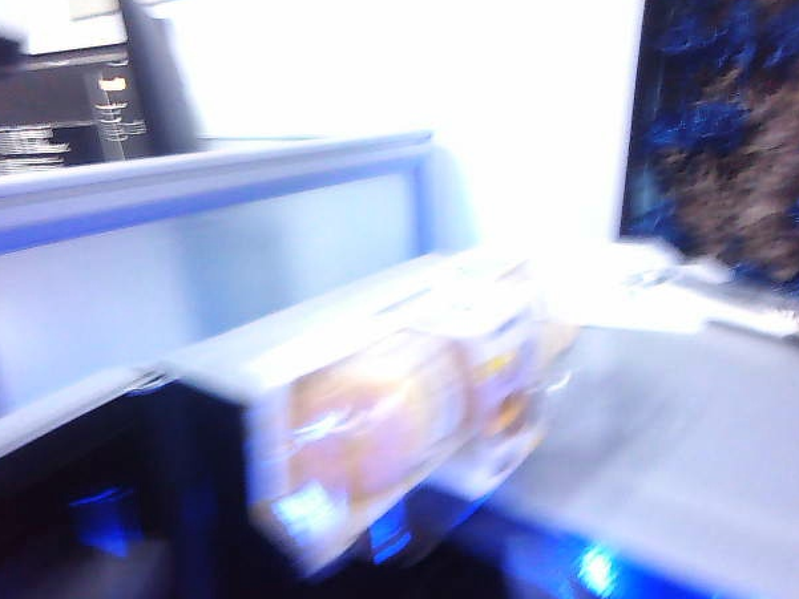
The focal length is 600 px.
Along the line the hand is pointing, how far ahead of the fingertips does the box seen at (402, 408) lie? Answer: 8 centimeters.
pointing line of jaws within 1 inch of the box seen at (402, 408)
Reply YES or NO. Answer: NO.
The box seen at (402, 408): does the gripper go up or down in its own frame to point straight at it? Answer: Down.
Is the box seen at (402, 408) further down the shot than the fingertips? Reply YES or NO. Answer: NO.
